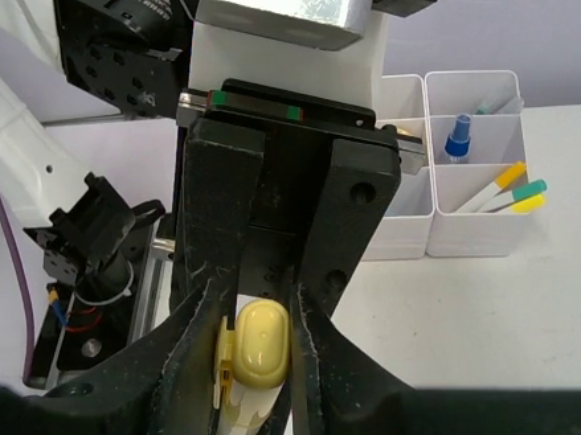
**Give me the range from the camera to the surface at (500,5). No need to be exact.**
26 in

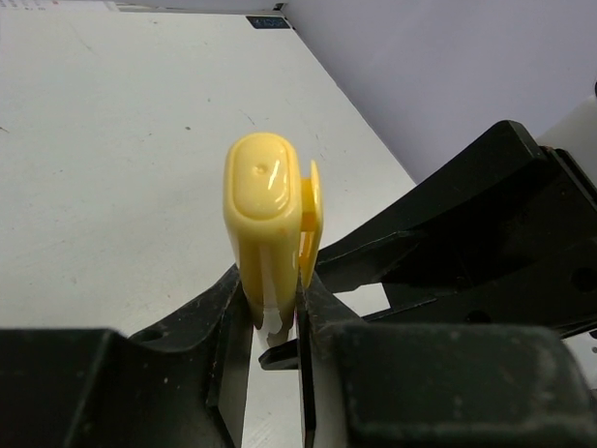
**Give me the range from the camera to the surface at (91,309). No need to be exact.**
14 in

